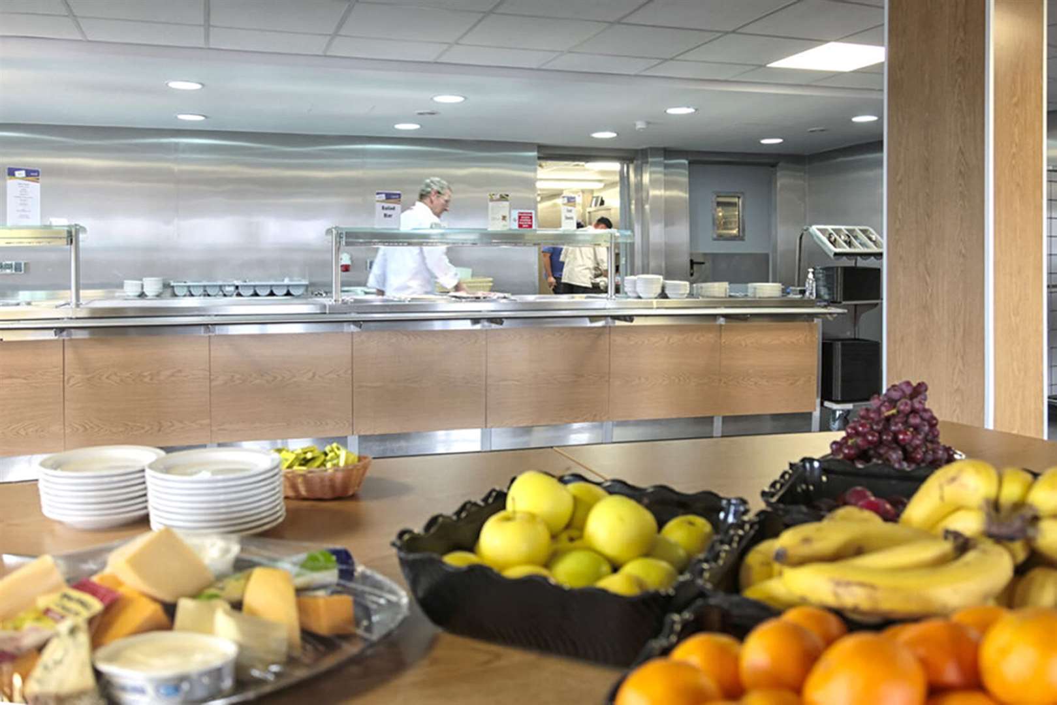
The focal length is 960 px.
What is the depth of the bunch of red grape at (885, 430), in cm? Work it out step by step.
Opposite edges: (829, 452), (955, 452)
Real size ≈ 21.9 cm
Size in the image = 955 - 829 = 126 px
Depth = focal length * real size / size in the image = 960 * 21.9 / 126 = 166.9 cm
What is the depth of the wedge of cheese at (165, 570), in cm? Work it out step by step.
Opposite edges: (134, 538), (191, 596)
Real size ≈ 7.3 cm
Size in the image = sqrt((191 - 134)^2 + (596 - 538)^2) = 81 px
Depth = focal length * real size / size in the image = 960 * 7.3 / 81 = 86.5 cm
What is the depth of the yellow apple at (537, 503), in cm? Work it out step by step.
Opposite edges: (510, 485), (572, 516)
Real size ≈ 7.4 cm
Size in the image = sqrt((572 - 510)^2 + (516 - 485)^2) = 69 px
Depth = focal length * real size / size in the image = 960 * 7.4 / 69 = 103.0 cm
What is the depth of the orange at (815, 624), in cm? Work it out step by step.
Opposite edges: (794, 607), (841, 637)
Real size ≈ 3.9 cm
Size in the image = sqrt((841 - 794)^2 + (637 - 607)^2) = 56 px
Depth = focal length * real size / size in the image = 960 * 3.9 / 56 = 66.9 cm
